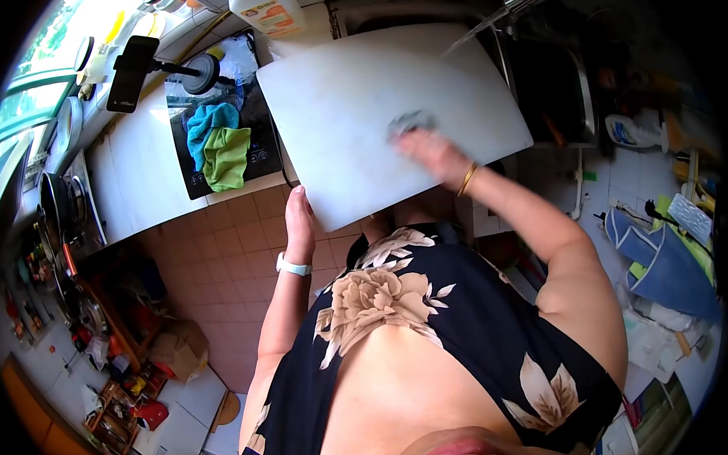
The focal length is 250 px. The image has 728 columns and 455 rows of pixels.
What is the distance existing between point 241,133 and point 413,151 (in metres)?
0.36

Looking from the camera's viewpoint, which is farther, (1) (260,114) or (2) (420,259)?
(1) (260,114)

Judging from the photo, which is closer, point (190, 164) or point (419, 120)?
point (419, 120)

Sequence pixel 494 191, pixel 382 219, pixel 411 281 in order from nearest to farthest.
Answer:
pixel 411 281, pixel 494 191, pixel 382 219

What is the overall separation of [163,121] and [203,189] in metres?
0.33

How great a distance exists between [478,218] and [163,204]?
1.28m

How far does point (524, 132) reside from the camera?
49.2 cm

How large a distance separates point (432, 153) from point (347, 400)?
1.297 ft

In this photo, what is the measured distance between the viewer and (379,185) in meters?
0.45

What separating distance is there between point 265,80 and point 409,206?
3.071ft

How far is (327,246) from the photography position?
152.4cm

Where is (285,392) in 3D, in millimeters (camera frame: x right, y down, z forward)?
(-86, 182, 219)

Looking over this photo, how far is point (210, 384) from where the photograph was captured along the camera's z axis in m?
1.84

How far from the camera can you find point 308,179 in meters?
0.44

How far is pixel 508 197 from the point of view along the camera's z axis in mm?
363

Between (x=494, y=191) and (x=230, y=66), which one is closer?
(x=494, y=191)

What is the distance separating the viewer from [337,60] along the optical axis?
433 millimetres

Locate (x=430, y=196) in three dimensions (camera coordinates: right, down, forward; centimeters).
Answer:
(35.1, -16.5, 127.5)

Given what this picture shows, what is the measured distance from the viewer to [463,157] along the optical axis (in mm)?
407

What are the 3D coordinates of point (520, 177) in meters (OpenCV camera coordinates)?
(0.933, -0.305, 1.239)

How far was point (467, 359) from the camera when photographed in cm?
18.7

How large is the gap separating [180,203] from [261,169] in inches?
13.20

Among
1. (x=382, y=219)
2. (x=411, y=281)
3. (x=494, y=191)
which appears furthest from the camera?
(x=382, y=219)
